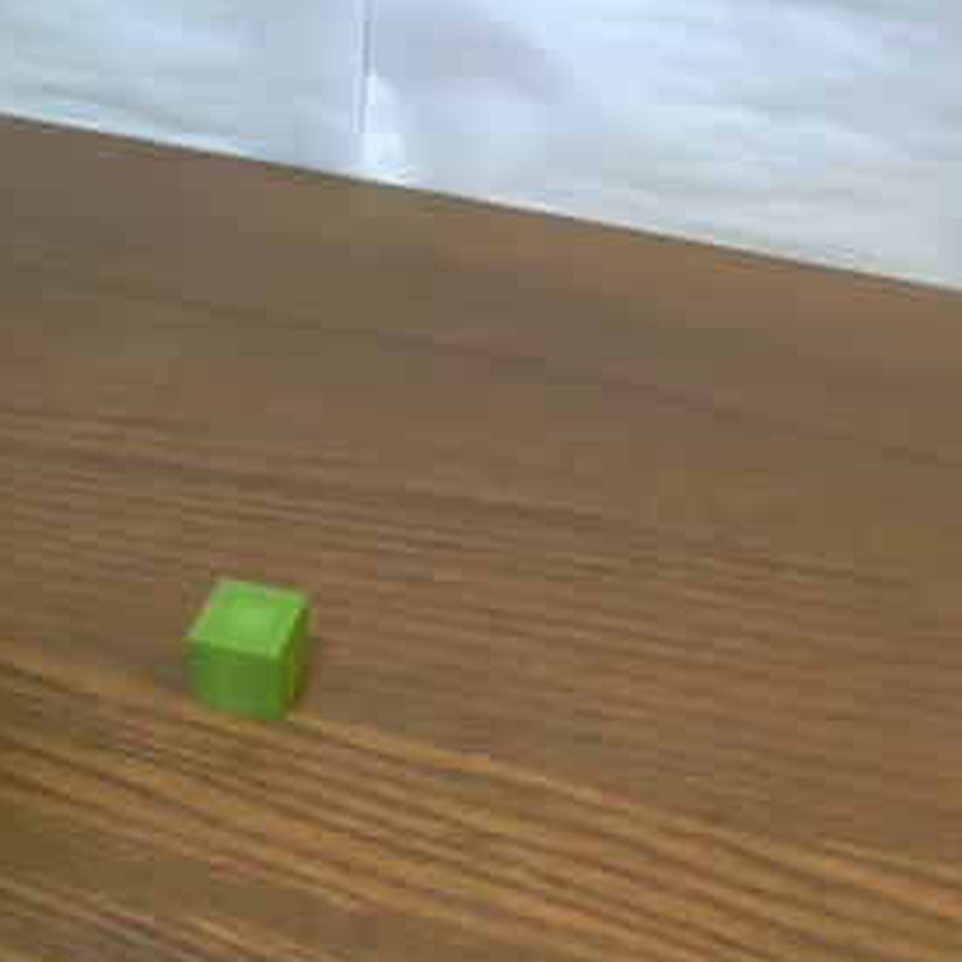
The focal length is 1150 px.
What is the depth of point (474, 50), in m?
0.594
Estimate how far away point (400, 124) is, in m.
0.627
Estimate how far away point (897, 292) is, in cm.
60.0
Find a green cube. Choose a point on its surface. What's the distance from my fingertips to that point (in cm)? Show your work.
Where the fingertips would meet: pixel (487, 875), depth ≈ 9.9 cm
Green cube: pixel (253, 627), depth ≈ 32.0 cm
Forward = object depth - fingertip depth = 32.0 - 9.9 = 22.1 cm
Right of the fingertips ≈ -6.5 cm
Down from the fingertips ≈ -0.1 cm
Distance = √(forward² + right² + down²) = √(22.1² + (-6.5)² + (-0.1)²) = 23.0 cm
